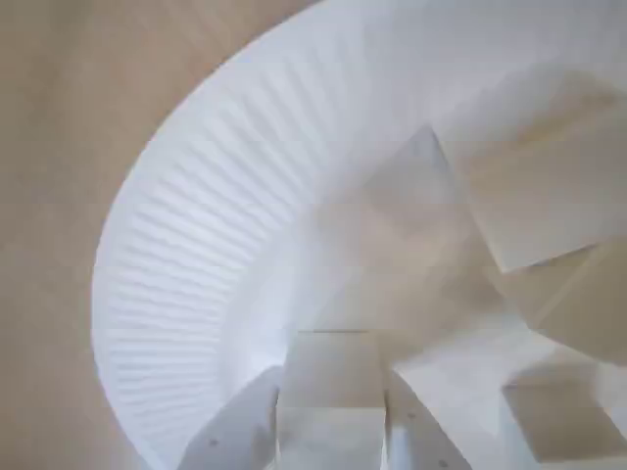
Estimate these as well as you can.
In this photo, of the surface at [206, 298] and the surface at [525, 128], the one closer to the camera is the surface at [525, 128].
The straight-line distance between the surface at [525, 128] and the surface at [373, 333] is 0.060 m.
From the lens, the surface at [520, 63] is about 0.061 m away.
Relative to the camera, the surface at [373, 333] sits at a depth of 0.097 m.
